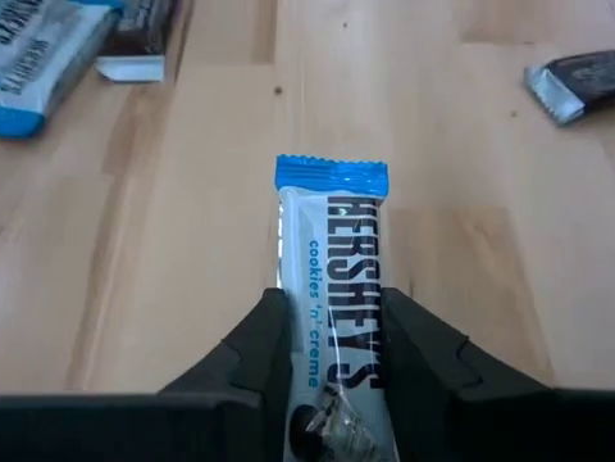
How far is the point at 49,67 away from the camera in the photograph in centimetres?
17.4

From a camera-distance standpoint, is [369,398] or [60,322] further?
[60,322]

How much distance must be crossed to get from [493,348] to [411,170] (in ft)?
0.227

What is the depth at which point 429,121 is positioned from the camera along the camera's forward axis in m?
0.172

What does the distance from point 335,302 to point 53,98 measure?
15.6 cm

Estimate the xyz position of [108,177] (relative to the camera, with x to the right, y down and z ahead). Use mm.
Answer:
(-77, -21, 158)

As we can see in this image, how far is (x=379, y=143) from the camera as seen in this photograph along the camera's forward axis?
166 mm

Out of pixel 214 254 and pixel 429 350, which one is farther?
pixel 214 254

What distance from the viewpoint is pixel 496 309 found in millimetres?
131

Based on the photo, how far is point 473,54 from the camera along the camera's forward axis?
19.3 centimetres

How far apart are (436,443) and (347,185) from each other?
0.198 ft

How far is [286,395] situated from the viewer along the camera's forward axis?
0.287 ft

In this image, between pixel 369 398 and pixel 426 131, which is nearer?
pixel 369 398

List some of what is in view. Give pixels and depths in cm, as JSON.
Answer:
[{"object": "blue-and-white bar", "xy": [335, 277], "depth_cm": 9.4}]

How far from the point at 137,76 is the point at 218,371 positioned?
0.539 ft

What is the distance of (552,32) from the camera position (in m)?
0.201

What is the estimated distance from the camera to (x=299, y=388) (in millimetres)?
85

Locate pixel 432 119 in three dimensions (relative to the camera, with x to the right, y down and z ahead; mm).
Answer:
(51, -45, 173)
